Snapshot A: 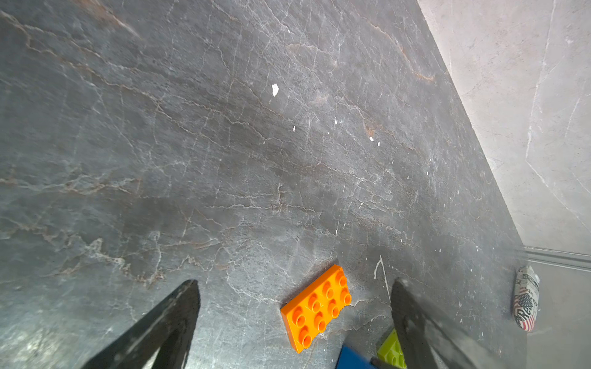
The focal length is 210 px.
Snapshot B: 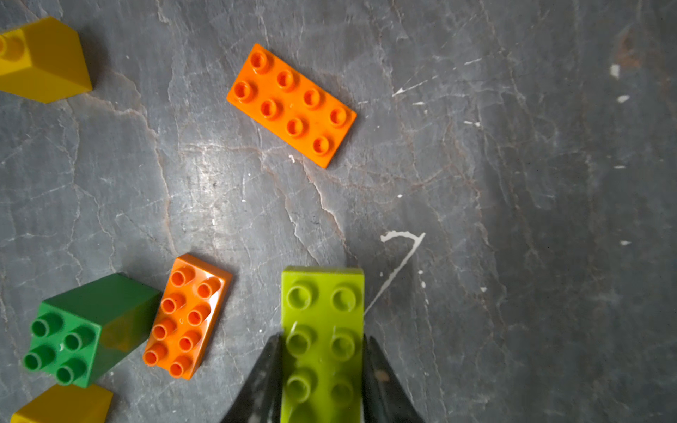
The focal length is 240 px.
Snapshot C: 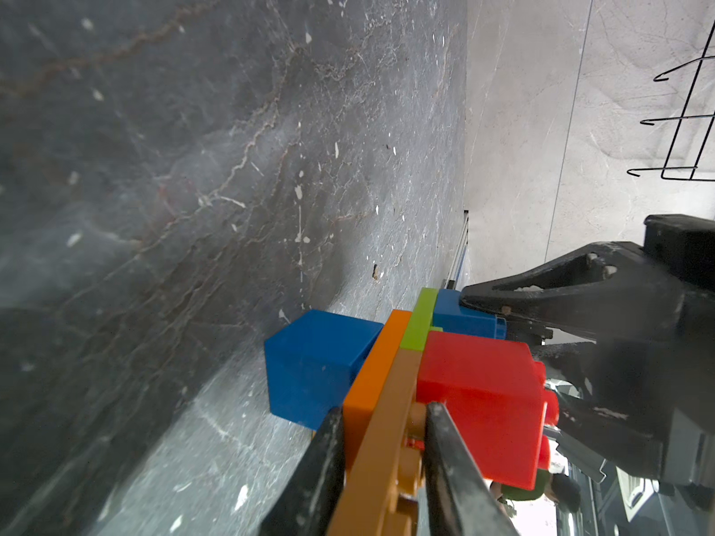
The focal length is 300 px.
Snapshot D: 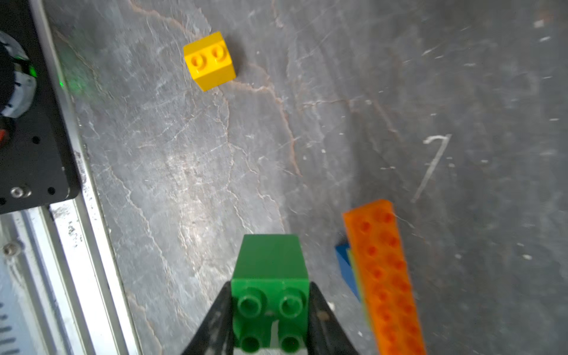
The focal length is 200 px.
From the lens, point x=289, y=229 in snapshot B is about 139 millimetres away.
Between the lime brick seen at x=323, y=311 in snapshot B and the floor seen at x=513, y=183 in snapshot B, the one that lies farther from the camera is the floor.
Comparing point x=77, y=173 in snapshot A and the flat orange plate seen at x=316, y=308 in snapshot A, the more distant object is the flat orange plate seen at x=316, y=308 in snapshot A.
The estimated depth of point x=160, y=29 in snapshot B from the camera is 132 millimetres.
